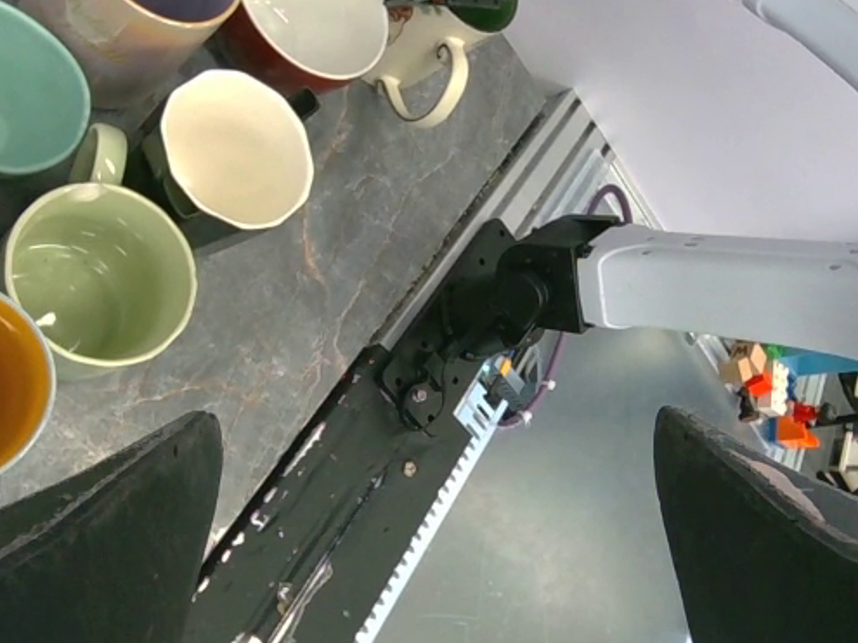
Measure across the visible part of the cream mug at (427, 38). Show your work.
Actual size ≈ 6.5 cm
Edges: (388, 13), (467, 64)
Size in pixels = √((467 − 388)² + (64 − 13)²) = 94 px
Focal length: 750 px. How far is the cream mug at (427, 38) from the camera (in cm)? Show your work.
Depth = focal length × actual size ÷ size in pixels = 750 × 6.5 ÷ 94 = 51.9 cm
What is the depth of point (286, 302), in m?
0.513
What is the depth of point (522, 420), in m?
0.644
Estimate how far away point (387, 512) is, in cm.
53.8
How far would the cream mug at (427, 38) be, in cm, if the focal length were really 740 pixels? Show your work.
Depth = focal length × actual size ÷ size in pixels = 740 × 6.5 ÷ 94 = 51.2 cm
